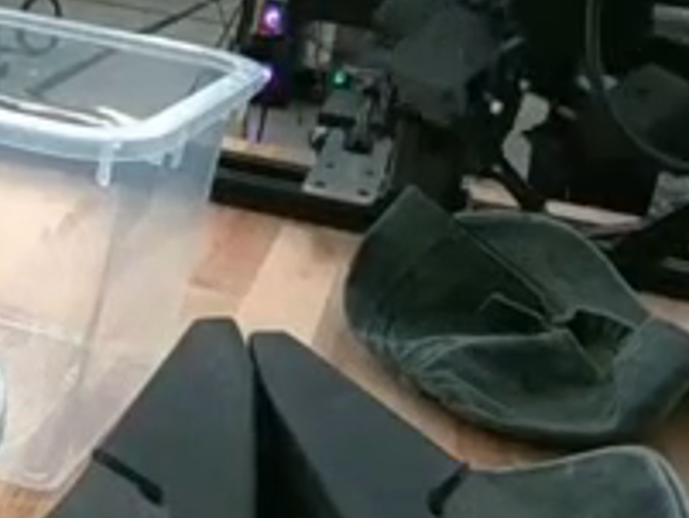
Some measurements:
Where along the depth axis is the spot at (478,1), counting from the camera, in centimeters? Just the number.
57.4
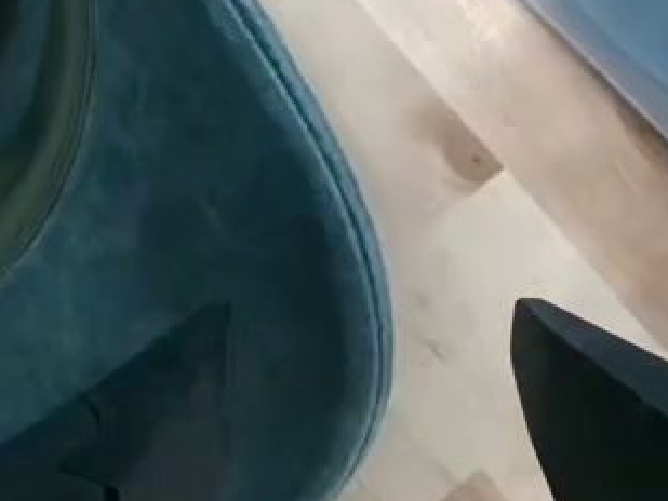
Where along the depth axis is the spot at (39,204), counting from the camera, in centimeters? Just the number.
14.2
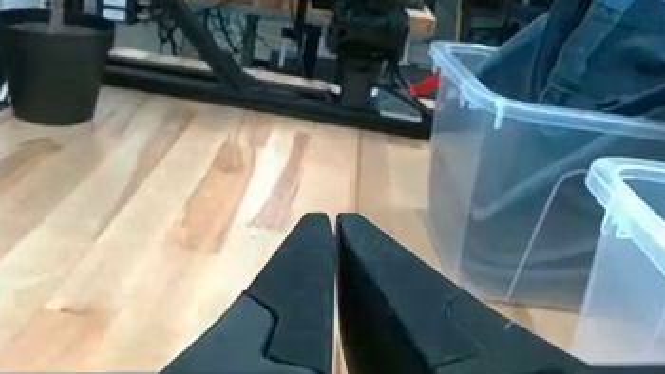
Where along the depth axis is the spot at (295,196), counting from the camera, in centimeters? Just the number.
54.9
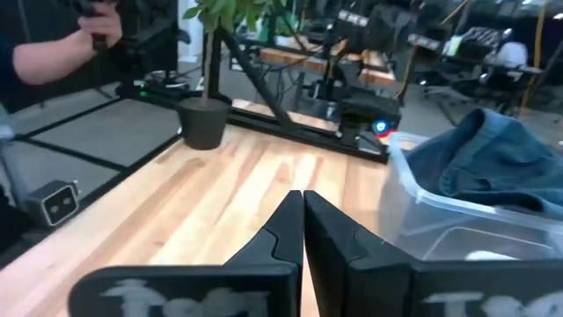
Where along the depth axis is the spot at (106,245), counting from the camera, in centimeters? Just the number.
37.4
